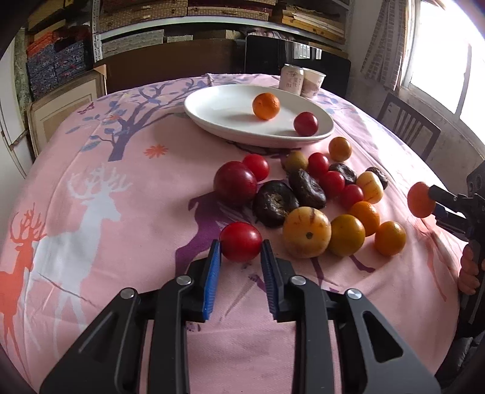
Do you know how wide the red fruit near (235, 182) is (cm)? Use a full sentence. Width-wise, the red fruit near (235, 182) comes in at 3.7 cm.
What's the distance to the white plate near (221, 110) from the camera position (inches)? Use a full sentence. In camera coordinates, the white plate near (221, 110) has a depth of 12.2 in.
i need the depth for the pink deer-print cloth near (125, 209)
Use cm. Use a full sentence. From where the picture was taken, the pink deer-print cloth near (125, 209) is about 16.1 cm away.
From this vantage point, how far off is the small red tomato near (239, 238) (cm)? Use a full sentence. The small red tomato near (239, 238) has a depth from the camera of 12.0 cm.
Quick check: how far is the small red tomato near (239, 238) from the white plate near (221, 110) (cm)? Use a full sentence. Measured in 3D, the distance from the small red tomato near (239, 238) to the white plate near (221, 110) is 26.9 cm.
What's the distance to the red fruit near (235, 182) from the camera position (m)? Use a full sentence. In camera coordinates, the red fruit near (235, 182) has a depth of 0.157 m.
